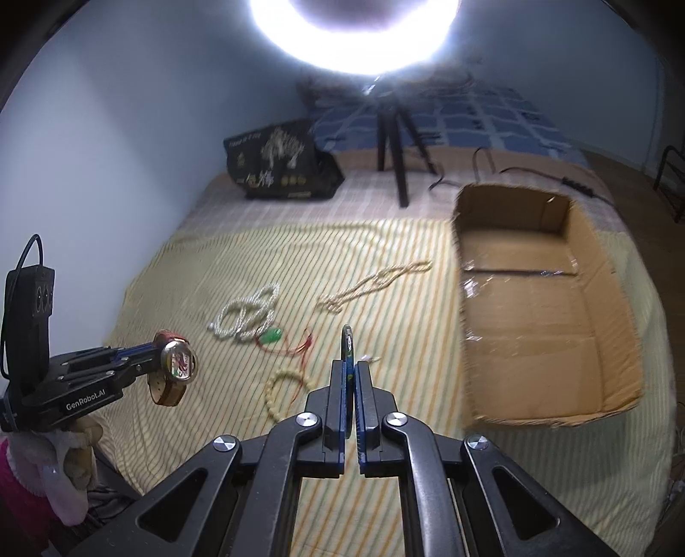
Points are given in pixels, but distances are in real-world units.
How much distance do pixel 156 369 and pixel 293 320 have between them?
0.167 metres

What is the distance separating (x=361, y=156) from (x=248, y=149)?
24.0cm

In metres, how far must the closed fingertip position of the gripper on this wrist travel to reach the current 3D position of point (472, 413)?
0.092

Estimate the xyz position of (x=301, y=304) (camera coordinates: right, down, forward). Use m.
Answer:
(-0.051, 0.008, 0.311)

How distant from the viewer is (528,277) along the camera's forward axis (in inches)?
9.64

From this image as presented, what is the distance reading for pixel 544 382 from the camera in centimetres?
18.0

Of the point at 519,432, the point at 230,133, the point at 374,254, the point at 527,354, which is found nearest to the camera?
the point at 519,432

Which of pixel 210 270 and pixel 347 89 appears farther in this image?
pixel 347 89

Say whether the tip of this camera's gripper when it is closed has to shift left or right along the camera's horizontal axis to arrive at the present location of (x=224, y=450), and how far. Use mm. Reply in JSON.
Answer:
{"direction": "left", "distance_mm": 35}

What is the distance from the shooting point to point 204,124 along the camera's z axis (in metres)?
0.558

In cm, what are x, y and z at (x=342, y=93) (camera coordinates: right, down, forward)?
(-0.9, -87.0, 87.4)

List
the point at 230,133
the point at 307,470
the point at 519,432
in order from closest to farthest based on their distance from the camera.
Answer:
the point at 307,470
the point at 519,432
the point at 230,133

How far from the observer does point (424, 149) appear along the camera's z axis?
0.381m

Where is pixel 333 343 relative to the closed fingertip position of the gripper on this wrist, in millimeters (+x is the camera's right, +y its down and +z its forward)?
(-12, 11, 141)

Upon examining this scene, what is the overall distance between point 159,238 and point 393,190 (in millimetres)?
551

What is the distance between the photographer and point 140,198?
447 millimetres

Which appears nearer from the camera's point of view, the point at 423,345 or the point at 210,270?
the point at 423,345

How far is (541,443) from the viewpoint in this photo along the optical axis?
0.155 m

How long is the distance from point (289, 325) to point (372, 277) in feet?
0.368

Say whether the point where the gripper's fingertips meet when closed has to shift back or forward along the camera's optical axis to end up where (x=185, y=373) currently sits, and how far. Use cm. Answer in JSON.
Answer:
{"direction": "forward", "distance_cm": 2.8}

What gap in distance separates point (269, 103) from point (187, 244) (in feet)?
2.264

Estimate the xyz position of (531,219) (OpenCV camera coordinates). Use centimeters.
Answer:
(24.5, -10.2, 27.0)

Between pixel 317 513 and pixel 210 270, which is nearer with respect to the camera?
pixel 317 513

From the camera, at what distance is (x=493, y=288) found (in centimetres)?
25.1

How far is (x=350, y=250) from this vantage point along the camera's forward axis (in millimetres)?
342

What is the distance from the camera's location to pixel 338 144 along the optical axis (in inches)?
24.00

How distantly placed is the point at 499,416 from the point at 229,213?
0.573 meters
